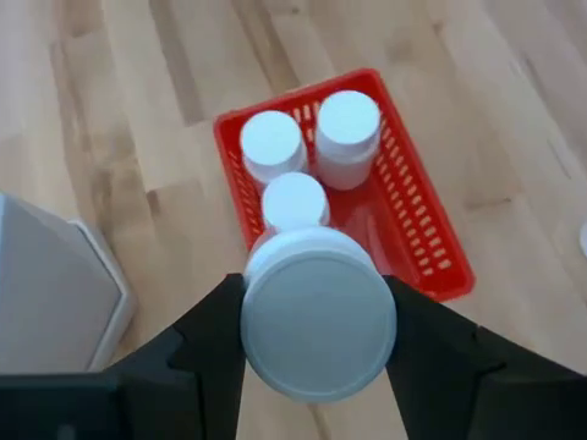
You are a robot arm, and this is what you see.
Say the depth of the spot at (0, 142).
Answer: 0.327 m
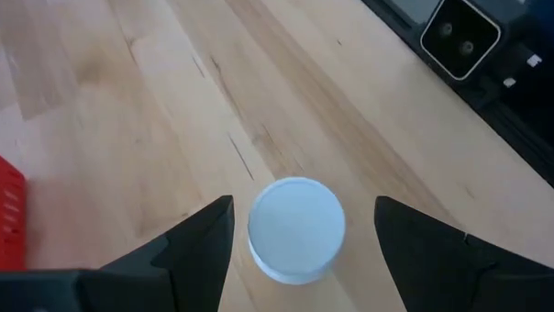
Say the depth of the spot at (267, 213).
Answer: 0.109 m
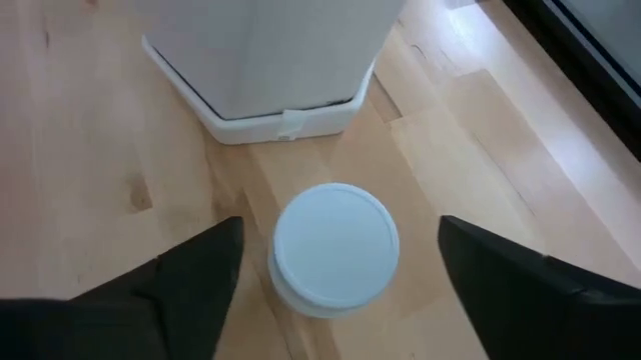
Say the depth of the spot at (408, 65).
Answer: 0.212 m
